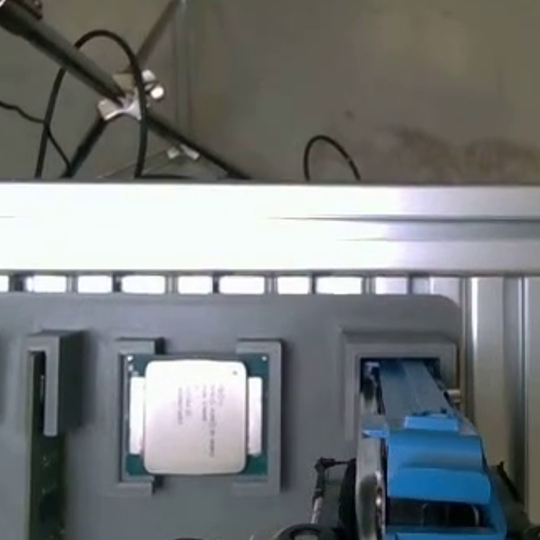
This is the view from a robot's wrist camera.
the processor chip located at <196, 424> breadth: 3.8 cm
the processor chip located at <196, 424> depth estimate: 24.2 cm
